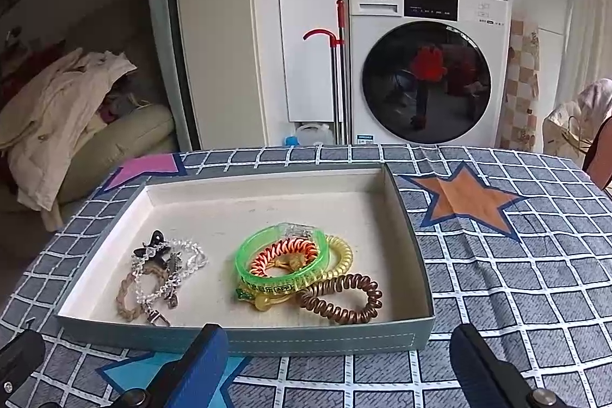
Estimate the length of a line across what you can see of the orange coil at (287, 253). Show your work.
True size ~ 5.5 cm
Endpoints: (249, 264), (316, 246)
Size in pixels = sqrt((316 - 249)**2 + (264 - 246)**2) = 69 px
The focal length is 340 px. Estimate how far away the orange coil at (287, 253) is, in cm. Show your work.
Depth = focal length * true size / size in pixels = 340 * 5.5 / 69 = 27.1 cm
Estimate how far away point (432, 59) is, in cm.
106.1
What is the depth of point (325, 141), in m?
1.339
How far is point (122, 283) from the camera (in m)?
0.257
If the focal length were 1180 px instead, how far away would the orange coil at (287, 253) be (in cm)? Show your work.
Depth = focal length * true size / size in pixels = 1180 * 5.5 / 69 = 94.1 cm
